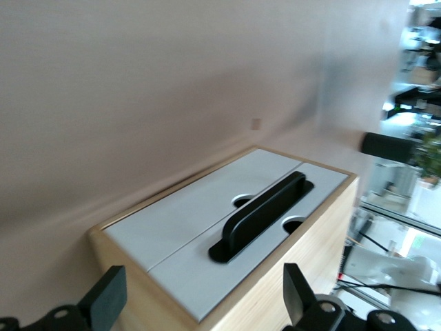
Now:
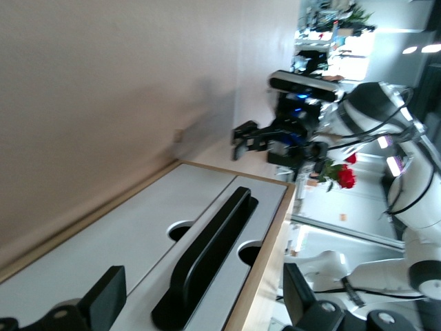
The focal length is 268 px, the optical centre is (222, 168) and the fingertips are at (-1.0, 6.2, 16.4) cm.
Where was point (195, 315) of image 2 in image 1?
[237, 257]
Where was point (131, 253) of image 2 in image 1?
[204, 211]
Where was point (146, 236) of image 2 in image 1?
[216, 202]
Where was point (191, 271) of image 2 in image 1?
[236, 226]
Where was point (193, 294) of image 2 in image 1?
[238, 243]
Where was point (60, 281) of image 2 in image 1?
[158, 222]
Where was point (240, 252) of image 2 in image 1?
[286, 224]
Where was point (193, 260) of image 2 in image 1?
[239, 219]
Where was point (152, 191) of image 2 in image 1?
[228, 169]
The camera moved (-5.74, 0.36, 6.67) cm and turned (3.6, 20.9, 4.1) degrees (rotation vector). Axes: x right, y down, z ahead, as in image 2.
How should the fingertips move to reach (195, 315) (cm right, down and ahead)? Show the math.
Same point in image 1: (237, 257)
Lens distortion: small
With the camera's turn undone = (237, 257) rotated by (-3.6, -20.9, -4.1) degrees = (143, 283)
Shift in x = 143 − 195 = -52 px
Pixels from centre = 143 − 222 = -79 px
Depth = (focal length × move right − pixels from centre × move ahead) / shift = (268 × (-5.74) − (-79) × 6.67) / (-52) = (-1538.32 − (-526.93)) / (-52) = -1011.39 / (-52) = 19.4 cm
Right of the camera = (x − centre x) × depth / focal length = (195 − 222) × 19.4 / 268 = -2.0 cm
Down from the camera = (y − centre y) × depth / focal length = (315 − 168) × 19.4 / 268 = 10.6 cm
Offset = (right, down, depth) − fingertips = (-2.0, 10.6, 19.4) − (-1.0, 6.2, 16.4) = (-1.0, 4.4, 3.0) cm
Is that point where the fingertips would close? no
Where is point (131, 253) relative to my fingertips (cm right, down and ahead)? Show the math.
Same point in image 1: (204, 211)
Lens distortion: small
With the camera's turn undone = (204, 211) rotated by (-3.6, -20.9, -4.1) degrees = (102, 239)
Shift in x = 102 − 131 = -29 px
Pixels from centre = 102 − 222 = -120 px
Depth = (focal length × move right − pixels from centre × move ahead) / shift = (268 × (-5.74) − (-120) × 6.67) / (-29) = (-1538.32 − (-800.4)) / (-29) = -737.92 / (-29) = 25.4 cm
Right of the camera = (x − centre x) × depth / focal length = (131 − 222) × 25.4 / 268 = -8.6 cm
Down from the camera = (y − centre y) × depth / focal length = (253 − 168) × 25.4 / 268 = 8.1 cm
Offset = (right, down, depth) − fingertips = (-8.6, 8.1, 25.4) − (-1.0, 6.2, 16.4) = (-7.6, 1.9, 9.0) cm
Is that point where the fingertips would close? no
